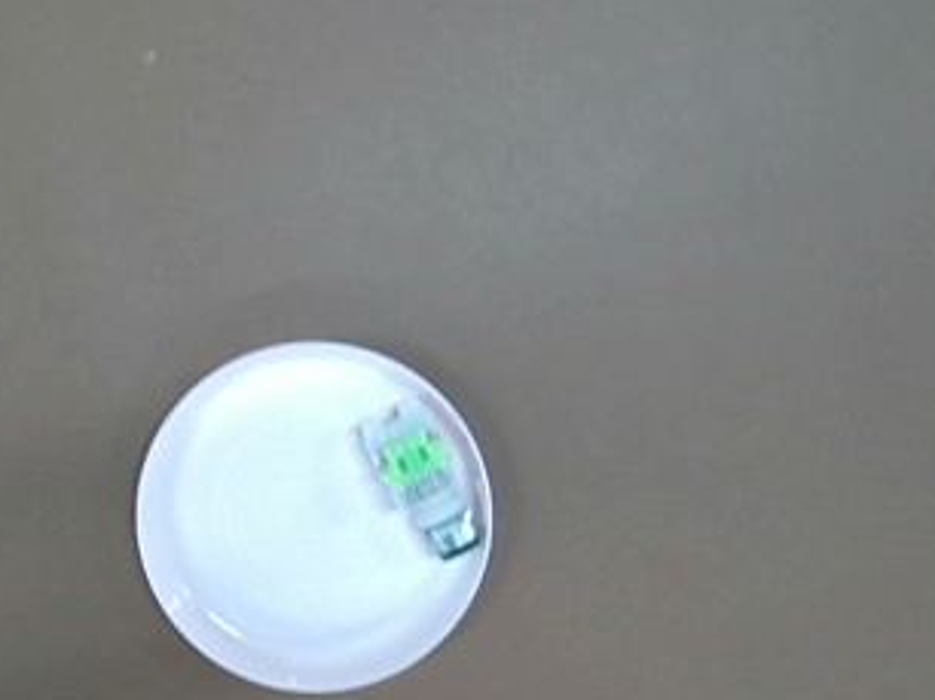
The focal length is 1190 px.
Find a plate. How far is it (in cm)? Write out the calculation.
Position in the image: (288, 570)
Endpoints: (139, 518), (493, 518)
Span in the image = 493 - 139 = 354 px
True span ≈ 18.4 cm
Distance from the camera = focal length · true span / span in the image = 1190 · 18.4 / 354 = 61.9 cm
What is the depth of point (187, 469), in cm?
61.9
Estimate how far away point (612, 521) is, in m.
0.638
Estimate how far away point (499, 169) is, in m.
0.604
